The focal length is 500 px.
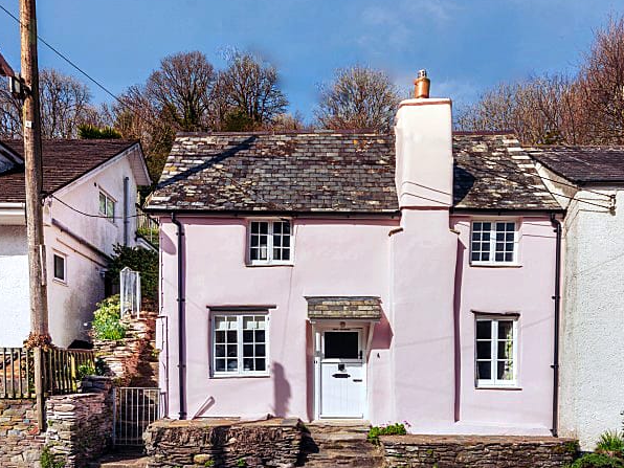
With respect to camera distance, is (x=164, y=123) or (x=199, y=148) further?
(x=164, y=123)

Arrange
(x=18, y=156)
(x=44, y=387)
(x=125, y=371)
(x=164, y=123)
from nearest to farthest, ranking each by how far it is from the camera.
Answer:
(x=44, y=387), (x=125, y=371), (x=18, y=156), (x=164, y=123)

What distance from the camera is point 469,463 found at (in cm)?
1027

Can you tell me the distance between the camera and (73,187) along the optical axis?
14.5 meters

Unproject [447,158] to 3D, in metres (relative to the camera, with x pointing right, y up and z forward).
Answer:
(3.06, 1.70, 11.19)

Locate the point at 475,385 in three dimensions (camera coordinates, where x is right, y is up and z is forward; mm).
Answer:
(3677, -3402, 11142)

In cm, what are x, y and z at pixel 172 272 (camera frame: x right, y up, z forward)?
(-317, -88, 1151)

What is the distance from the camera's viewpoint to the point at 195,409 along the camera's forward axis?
11.4 metres

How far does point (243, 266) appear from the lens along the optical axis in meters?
11.5

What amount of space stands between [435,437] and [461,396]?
1091 millimetres

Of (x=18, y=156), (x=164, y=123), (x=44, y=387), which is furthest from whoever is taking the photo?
(x=164, y=123)

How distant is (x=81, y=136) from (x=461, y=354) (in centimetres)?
1842

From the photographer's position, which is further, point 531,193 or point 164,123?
point 164,123

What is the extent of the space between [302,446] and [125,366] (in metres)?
4.95

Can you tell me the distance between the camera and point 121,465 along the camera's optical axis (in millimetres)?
10426

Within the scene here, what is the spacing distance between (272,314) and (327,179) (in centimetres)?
352

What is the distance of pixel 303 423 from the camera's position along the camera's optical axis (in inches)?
442

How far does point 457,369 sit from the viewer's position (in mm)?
11107

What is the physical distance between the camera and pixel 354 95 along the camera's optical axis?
31.0 m

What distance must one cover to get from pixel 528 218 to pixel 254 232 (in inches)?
247

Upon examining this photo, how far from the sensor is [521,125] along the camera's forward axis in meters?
28.7

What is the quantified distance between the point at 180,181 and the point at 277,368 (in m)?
4.99

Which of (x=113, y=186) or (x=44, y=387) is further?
(x=113, y=186)
